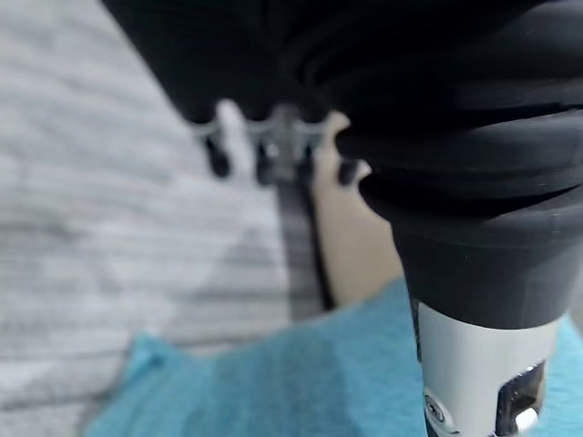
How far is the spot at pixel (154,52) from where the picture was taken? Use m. 0.077 m.
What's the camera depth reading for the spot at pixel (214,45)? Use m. 0.074 m.
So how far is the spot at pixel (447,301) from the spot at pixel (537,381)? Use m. 0.044 m.
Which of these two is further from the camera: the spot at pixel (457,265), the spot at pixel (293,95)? The spot at pixel (293,95).
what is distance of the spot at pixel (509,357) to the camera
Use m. 0.081 m.
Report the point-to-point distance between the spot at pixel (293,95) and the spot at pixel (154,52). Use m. 0.043 m.
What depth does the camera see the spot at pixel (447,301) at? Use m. 0.075 m.
